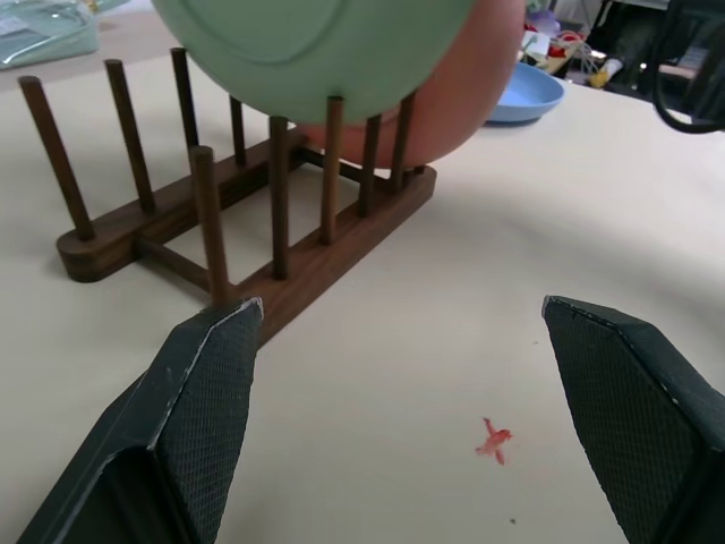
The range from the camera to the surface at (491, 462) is 17.3 cm.
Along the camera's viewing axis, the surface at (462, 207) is 32.0 cm out.
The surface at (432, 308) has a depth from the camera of 23.6 cm.
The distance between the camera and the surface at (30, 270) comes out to 22.2 cm.
